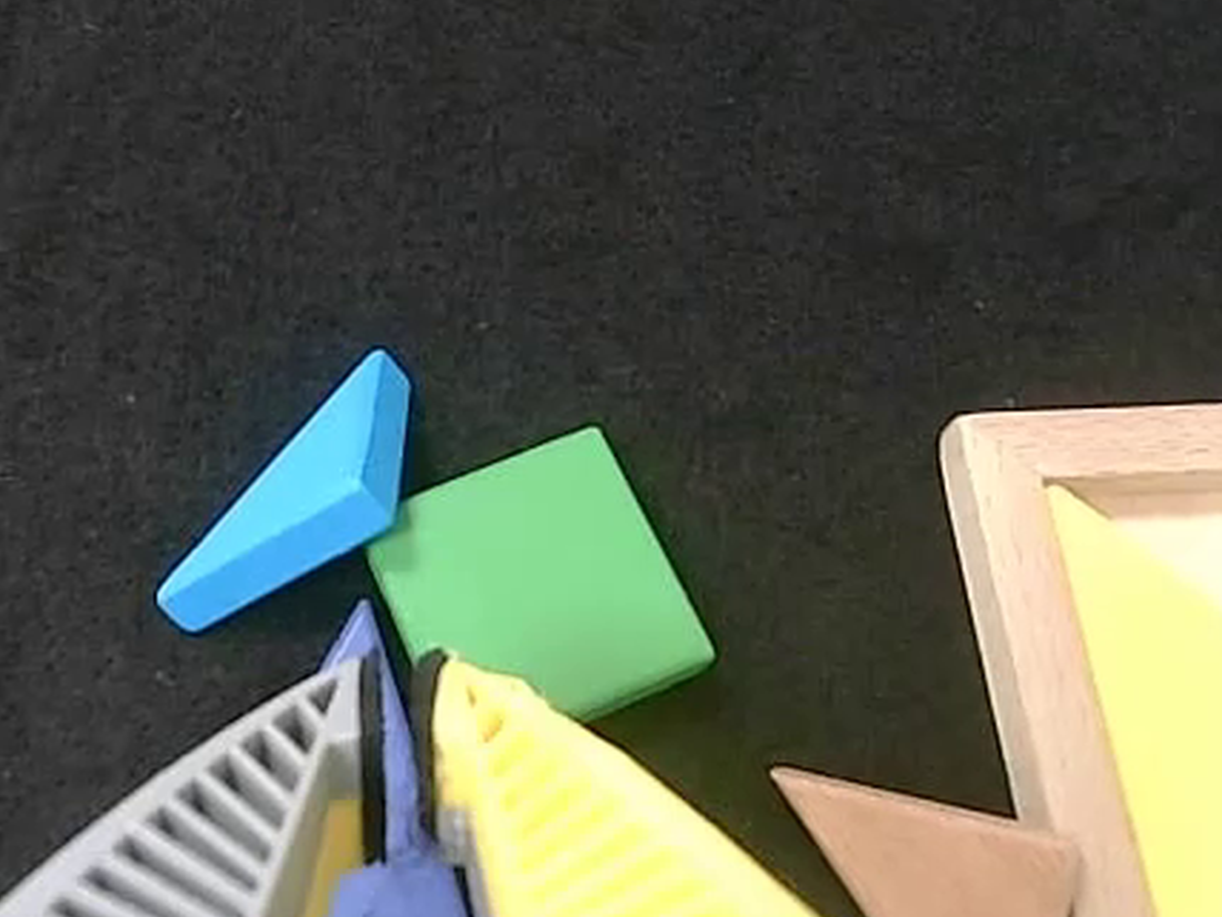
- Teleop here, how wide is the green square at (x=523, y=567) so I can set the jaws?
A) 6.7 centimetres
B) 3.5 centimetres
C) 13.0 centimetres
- B) 3.5 centimetres
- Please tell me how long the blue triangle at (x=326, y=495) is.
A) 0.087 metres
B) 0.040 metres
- B) 0.040 metres
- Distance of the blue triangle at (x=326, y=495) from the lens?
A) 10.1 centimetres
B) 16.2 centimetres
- B) 16.2 centimetres
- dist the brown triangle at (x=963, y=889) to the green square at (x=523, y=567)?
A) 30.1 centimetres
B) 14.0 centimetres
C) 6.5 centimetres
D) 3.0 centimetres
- C) 6.5 centimetres
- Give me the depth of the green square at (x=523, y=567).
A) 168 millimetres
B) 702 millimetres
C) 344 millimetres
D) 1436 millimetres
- A) 168 millimetres
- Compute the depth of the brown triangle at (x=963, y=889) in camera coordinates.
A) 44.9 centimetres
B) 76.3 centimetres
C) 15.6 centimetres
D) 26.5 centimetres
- C) 15.6 centimetres
